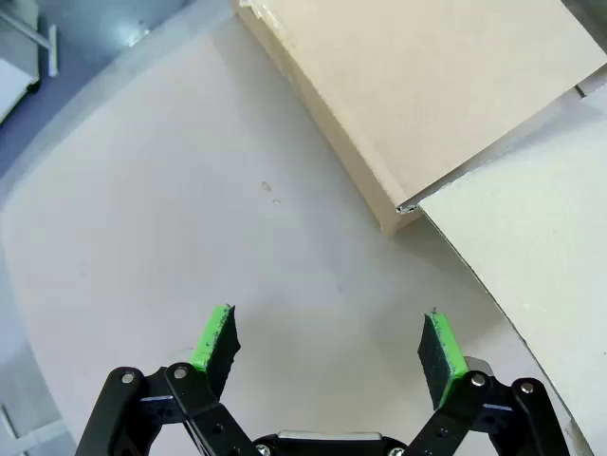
Range to the box at (456, 85) (cm)? Roughly is fine. Say it as you would aloud. Answer: Thirteen centimetres
Range to the spot at (404, 308) (cm)? Roughly is fine. Say it as you would aloud. Answer: Twenty-three centimetres
Range to the spot at (347, 276) (cm)? Roughly is fine. Say it as you would aloud. Answer: Twenty-four centimetres
Range to the spot at (112, 30) (cm)? Roughly is fine. Say it as you would aloud. Answer: One hundred forty-one centimetres
